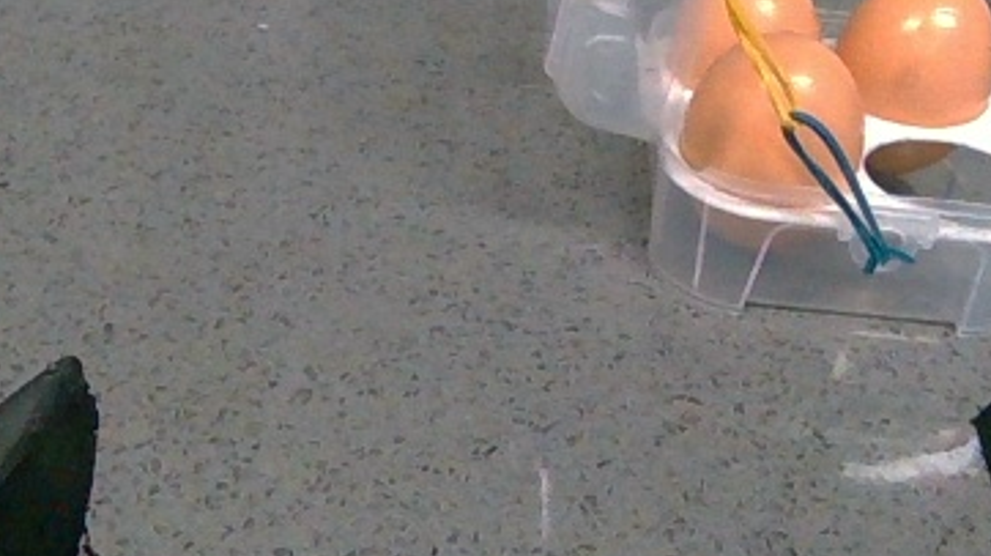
Operator question: is the topmost egg at <921, 42> on the right of the gripper? -> Yep
What's the approach distance from the fingertips to the topmost egg at <921, 42>? No need to be exact. Spell it out. -> One hundred ninety millimetres
